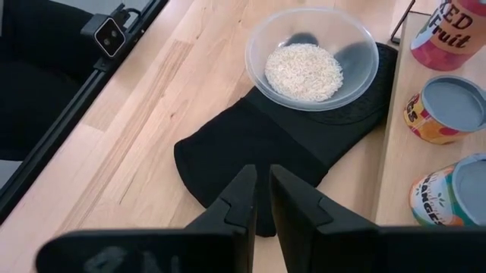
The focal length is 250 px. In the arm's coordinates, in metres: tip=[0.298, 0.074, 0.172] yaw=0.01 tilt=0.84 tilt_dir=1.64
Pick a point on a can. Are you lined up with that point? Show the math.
Can: pixel (449, 40)
Spot straight below the gripper: (261, 225)
Gap right in the picture ≈ 0.207 m
Gap up in the picture ≈ 0.180 m
Picture right, in the arm's axes = (cos(yaw), sin(yaw)) = (cos(0.01), sin(0.01)) = (1.000, 0.010)
Picture up, in the arm's axes = (-sin(yaw), cos(yaw)) = (-0.010, 1.000)
Move = gap right · picture right + gap up · picture up = 0.207 · (1.000, 0.010) + 0.180 · (-0.010, 1.000) = (0.205, 0.182) m
Target = tip + move = (0.298, 0.074) + (0.205, 0.182) = (0.503, 0.256) m
Length of the move = √(0.205² + 0.182²) = 0.274 m
Lined up (within 0.02 m)? 0.274 ≥ 0.02, so no
